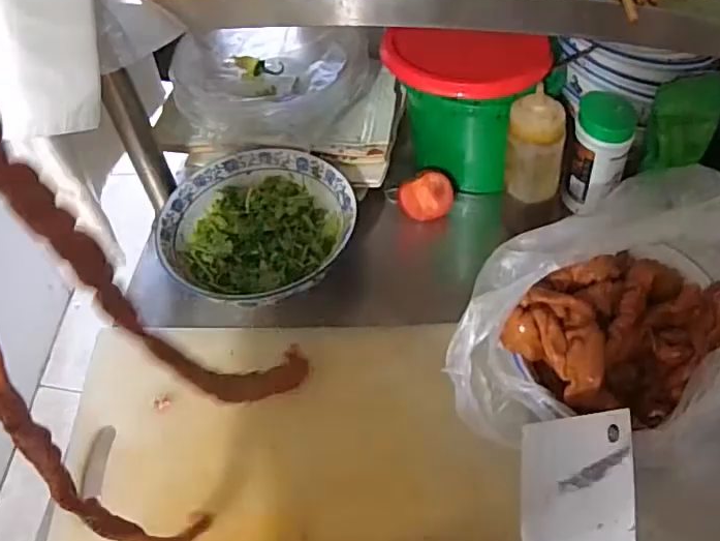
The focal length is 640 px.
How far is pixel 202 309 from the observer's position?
0.696m

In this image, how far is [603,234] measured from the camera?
473 mm

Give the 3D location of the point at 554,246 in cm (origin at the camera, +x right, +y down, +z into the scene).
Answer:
(15.6, -1.9, 49.2)

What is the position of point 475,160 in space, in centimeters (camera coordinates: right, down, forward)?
(13.7, -12.7, 73.2)

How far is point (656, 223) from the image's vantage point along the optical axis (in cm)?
45.7

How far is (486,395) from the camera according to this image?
521mm

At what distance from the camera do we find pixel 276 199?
677mm

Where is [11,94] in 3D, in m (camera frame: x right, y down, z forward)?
(-0.261, -0.137, 0.419)

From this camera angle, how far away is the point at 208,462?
21.59 inches

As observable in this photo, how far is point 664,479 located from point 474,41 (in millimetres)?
477

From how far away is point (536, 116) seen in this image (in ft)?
1.907

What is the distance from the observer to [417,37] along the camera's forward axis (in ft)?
2.184

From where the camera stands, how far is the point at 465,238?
2.618 feet
